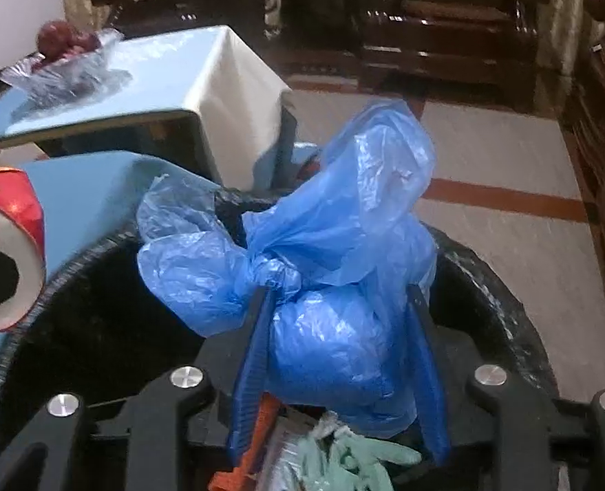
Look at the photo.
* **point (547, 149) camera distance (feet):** 4.4
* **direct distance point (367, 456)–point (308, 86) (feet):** 6.1
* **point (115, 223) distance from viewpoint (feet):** 1.3
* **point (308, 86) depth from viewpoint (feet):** 6.4
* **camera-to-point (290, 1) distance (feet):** 6.7
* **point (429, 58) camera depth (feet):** 5.3
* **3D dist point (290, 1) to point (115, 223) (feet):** 6.9
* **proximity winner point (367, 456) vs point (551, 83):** point (367, 456)
